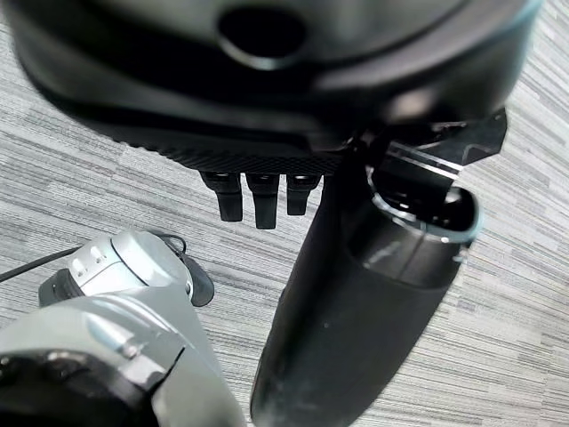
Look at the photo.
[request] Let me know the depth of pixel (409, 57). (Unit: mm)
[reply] Estimated at 49 mm.
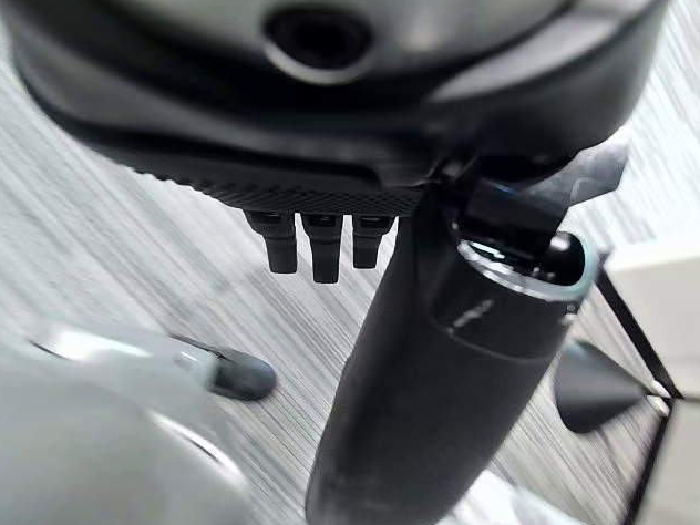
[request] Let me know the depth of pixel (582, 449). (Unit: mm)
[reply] Estimated at 712 mm.
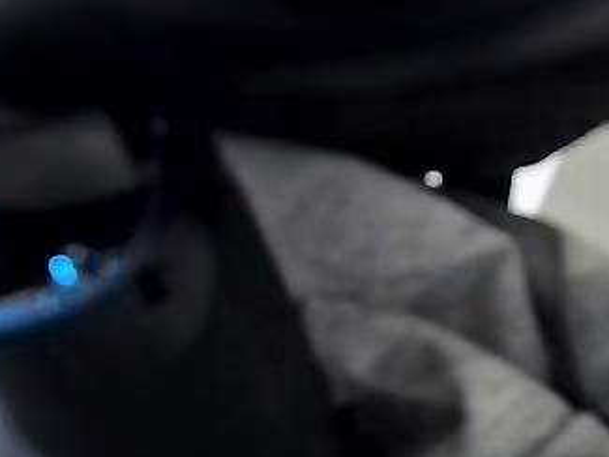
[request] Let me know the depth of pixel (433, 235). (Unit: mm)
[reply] Estimated at 69 mm.
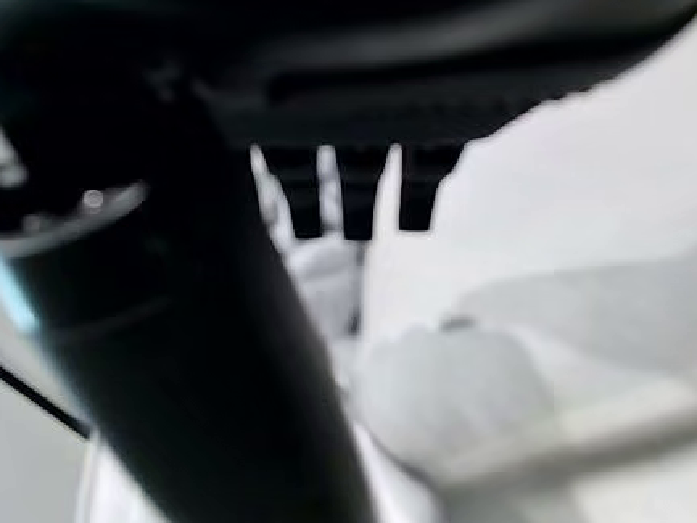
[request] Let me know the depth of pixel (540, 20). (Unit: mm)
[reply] Estimated at 55 mm.
